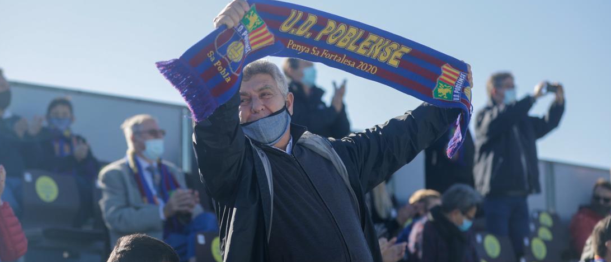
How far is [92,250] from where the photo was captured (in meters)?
7.91

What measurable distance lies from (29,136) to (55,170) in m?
0.42

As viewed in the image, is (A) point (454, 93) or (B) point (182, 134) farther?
(B) point (182, 134)

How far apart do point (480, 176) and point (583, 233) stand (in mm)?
2226

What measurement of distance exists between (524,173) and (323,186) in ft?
19.9

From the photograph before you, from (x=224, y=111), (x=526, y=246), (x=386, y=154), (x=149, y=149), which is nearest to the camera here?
(x=224, y=111)

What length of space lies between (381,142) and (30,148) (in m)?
5.13

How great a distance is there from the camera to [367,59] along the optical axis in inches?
157

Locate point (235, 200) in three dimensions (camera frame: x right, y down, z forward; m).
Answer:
(-0.27, 0.26, 3.19)

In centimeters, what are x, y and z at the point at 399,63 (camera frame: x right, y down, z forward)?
(45, -33, 405)

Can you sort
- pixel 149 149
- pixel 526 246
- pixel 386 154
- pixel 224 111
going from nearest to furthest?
pixel 224 111 → pixel 386 154 → pixel 149 149 → pixel 526 246

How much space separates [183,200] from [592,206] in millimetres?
6606

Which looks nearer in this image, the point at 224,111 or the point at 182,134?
the point at 224,111

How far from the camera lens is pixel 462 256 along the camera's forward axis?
740 centimetres

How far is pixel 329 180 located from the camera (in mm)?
3331

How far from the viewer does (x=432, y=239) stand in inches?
290

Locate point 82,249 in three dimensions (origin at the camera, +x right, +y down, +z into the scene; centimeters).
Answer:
(-209, 111, 782)

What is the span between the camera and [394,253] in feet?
18.5

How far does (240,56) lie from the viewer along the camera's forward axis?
319cm

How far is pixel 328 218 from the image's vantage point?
319cm

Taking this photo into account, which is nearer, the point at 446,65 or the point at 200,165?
the point at 200,165

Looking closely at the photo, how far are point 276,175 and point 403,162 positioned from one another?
2.38ft

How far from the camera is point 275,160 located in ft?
10.8
